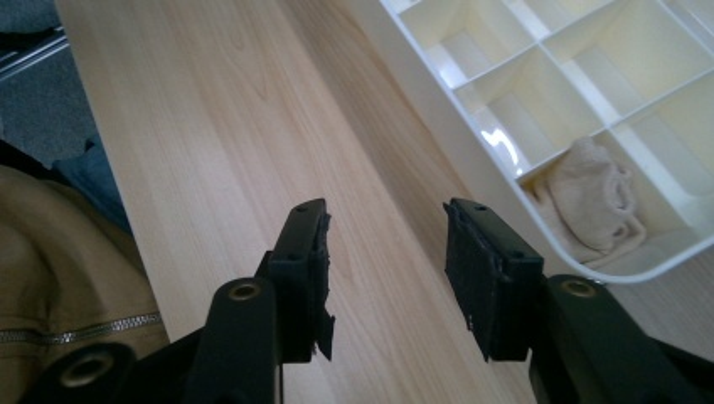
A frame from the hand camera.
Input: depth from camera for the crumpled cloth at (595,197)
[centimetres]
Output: 17.6 cm
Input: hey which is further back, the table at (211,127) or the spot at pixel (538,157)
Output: the table at (211,127)
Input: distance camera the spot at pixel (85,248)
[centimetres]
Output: 26.8 cm
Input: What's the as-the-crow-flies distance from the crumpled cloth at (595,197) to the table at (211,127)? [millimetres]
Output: 244 mm
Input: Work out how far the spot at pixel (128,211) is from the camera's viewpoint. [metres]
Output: 0.259 m
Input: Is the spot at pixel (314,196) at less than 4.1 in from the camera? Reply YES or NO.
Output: NO
